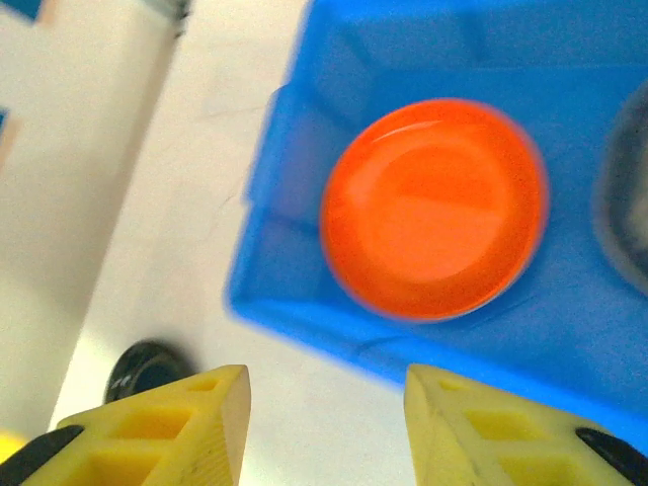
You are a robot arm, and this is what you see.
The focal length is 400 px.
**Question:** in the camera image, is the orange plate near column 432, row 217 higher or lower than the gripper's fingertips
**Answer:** In the camera image, the orange plate near column 432, row 217 appears higher than the gripper's fingertips.

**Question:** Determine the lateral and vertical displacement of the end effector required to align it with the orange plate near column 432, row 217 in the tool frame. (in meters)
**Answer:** The gripper should go 0.076 m to the right and 0.039 m down.

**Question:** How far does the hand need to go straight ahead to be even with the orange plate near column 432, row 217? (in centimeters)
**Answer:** About 19.3 cm.

